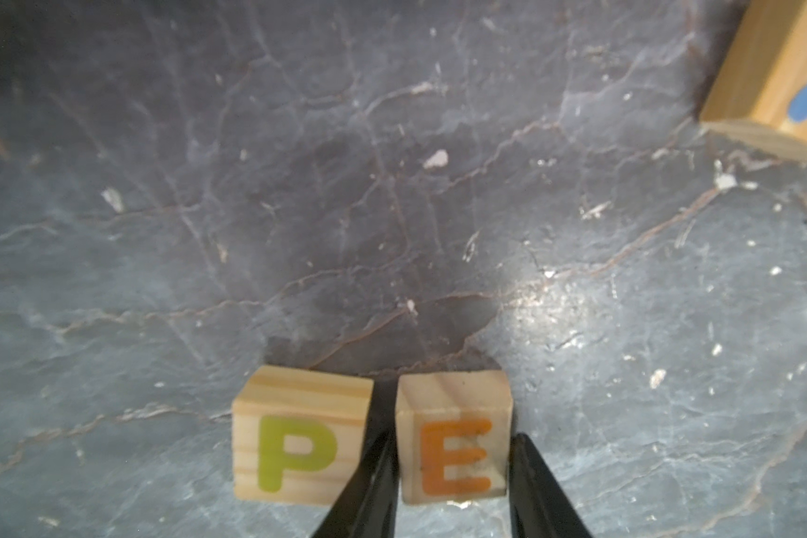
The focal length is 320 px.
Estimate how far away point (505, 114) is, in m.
0.069
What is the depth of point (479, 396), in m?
0.083
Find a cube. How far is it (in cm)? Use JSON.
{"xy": [802, 97], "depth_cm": 5.9}
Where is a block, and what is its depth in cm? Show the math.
Pixel: (298, 412)
Opposite edges: (232, 429), (362, 446)
Size in pixels = √((362 - 232)² + (446 - 429)²) = 131 px
Actual size ≈ 3.0 cm
Depth = focal length × actual size / size in pixels = 320 × 3.0 / 131 = 7.3 cm
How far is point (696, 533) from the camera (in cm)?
12.2
